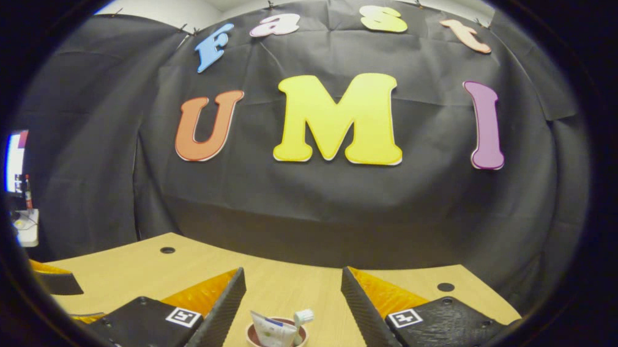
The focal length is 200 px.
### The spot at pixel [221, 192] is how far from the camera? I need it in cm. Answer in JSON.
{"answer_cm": 60.6}

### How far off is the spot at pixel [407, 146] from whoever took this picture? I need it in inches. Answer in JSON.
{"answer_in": 19.0}

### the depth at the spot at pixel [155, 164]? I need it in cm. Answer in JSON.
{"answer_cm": 68.9}

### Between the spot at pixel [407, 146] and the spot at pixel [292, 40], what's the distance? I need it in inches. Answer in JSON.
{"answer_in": 24.6}

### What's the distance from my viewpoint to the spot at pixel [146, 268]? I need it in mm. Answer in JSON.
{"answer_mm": 359}

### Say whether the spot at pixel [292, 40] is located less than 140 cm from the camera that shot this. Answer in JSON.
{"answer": true}

